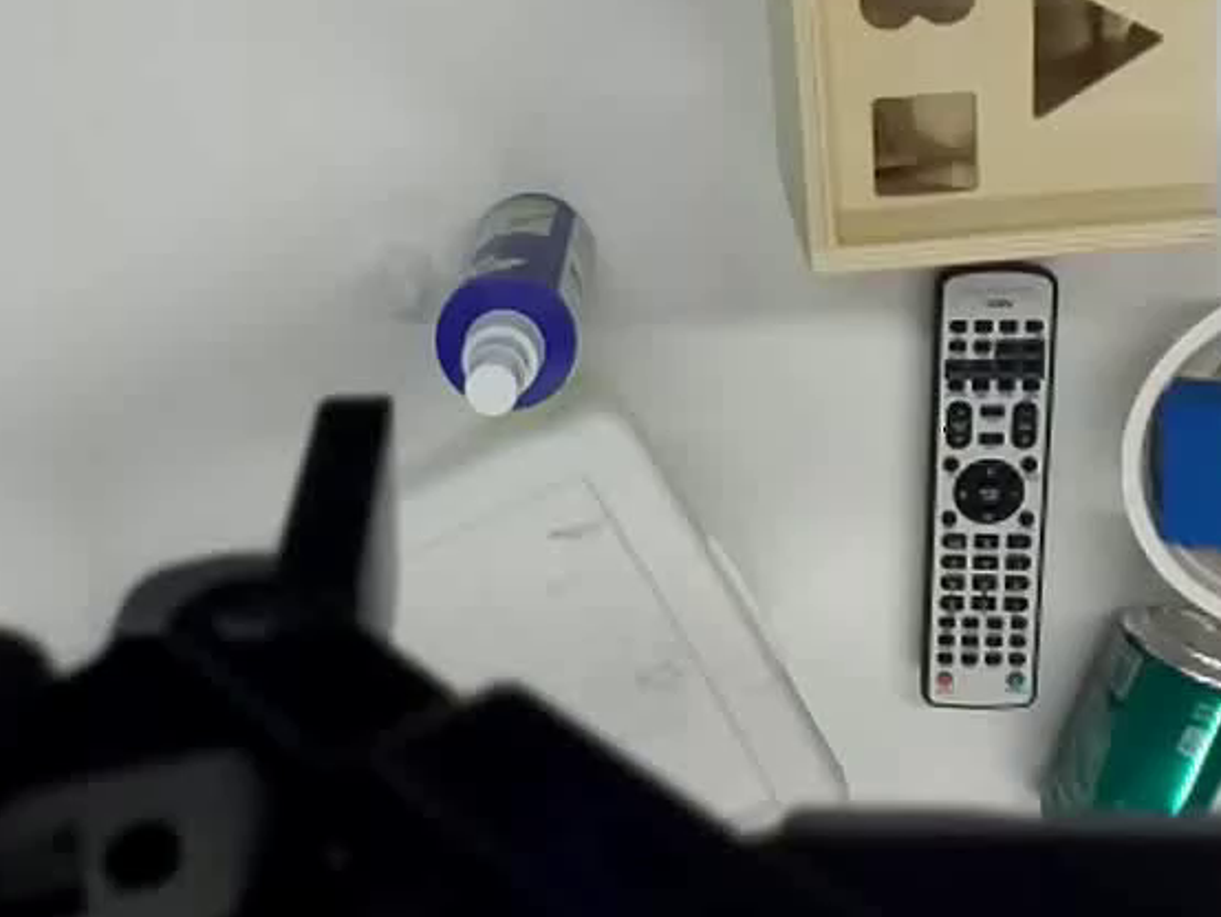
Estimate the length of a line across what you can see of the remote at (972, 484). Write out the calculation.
Physical span ≈ 4.9 cm
Endpoints: (931, 483), (1045, 488)
Apparent span = √((1045 - 931)² + (488 - 483)²) = 114 px
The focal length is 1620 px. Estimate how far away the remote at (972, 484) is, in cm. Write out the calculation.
Distance from the camera = focal length × physical span / apparent span = 1620 × 4.9 / 114 = 69.6 cm
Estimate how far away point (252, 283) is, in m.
0.73
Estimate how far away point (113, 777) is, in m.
0.11
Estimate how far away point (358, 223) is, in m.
0.71
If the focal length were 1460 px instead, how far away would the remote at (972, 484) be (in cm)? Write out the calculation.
Distance from the camera = focal length × physical span / apparent span = 1460 × 4.9 / 114 = 62.8 cm
